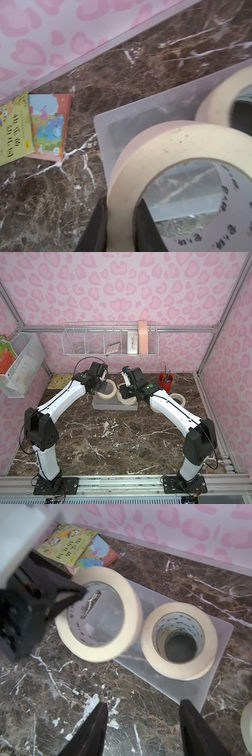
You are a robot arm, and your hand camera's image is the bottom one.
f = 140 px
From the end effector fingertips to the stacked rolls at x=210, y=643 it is 160 millimeters.
